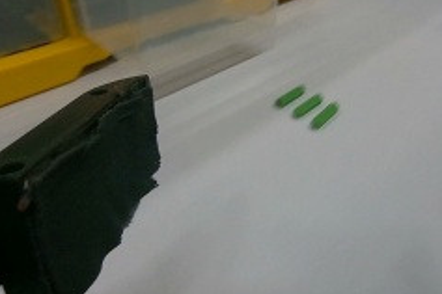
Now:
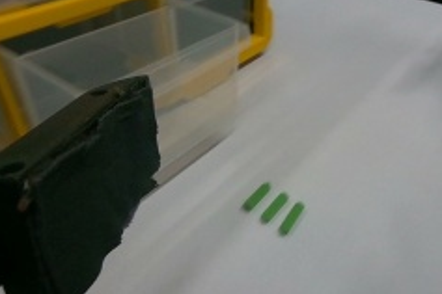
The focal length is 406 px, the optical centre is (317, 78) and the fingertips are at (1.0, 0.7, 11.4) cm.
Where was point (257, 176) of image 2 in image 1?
[292, 82]
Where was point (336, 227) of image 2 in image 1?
[371, 127]
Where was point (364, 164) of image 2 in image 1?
[405, 81]
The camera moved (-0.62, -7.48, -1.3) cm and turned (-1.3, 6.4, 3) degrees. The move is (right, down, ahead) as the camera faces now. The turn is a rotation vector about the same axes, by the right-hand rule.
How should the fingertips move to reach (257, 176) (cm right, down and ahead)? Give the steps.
Match in image 1: (292, 82)
Lens distortion: small
Without the rotation = (292, 82) rotated by (1.3, -6.4, -3) degrees = (246, 75)
Disparity in y = 75 − 176 = -101 px
Pixels from centre = 75 − 78 = -3 px
Depth = (focal length × move down − pixels from centre × move ahead) ÷ disparity = (406 × (-7.48) − (-3) × (-1.3)) ÷ (-101) = (-3036.88 − 3.9) ÷ (-101) = -3040.78 ÷ (-101) = 30.1 cm
Right of the camera = (x − centre x) × depth ÷ focal length = (257 − 317) × 30.1 ÷ 406 = -4.4 cm
Down from the camera = (y − centre y) × depth ÷ focal length = (176 − 78) × 30.1 ÷ 406 = 7.3 cm
Offset = (right, down, depth) − fingertips = (-4.4, 7.3, 30.1) − (1.0, 0.7, 11.4) = (-5.4, 6.6, 18.7) cm
If I closed now, would that point be between the fingertips? no
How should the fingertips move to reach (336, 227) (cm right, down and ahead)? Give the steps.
Match in image 1: (371, 127)
Lens distortion: small
Without the rotation = (371, 127) rotated by (1.3, -6.4, -3) degrees = (327, 116)
Disparity in y = 116 − 227 = -111 px
Pixels from centre = 116 − 78 = 38 px
Depth = (focal length × move down − pixels from centre × move ahead) ÷ disparity = (406 × (-7.48) − 38 × (-1.3)) ÷ (-111) = (-3036.88 − (-49.4)) ÷ (-111) = -2987.48 ÷ (-111) = 26.9 cm
Right of the camera = (x − centre x) × depth ÷ focal length = (336 − 317) × 26.9 ÷ 406 = 1.3 cm
Down from the camera = (y − centre y) × depth ÷ focal length = (227 − 78) × 26.9 ÷ 406 = 9.9 cm
Offset = (right, down, depth) − fingertips = (1.3, 9.9, 26.9) − (1.0, 0.7, 11.4) = (0.3, 9.2, 15.5) cm
If I closed now, would that point be between the fingertips? no
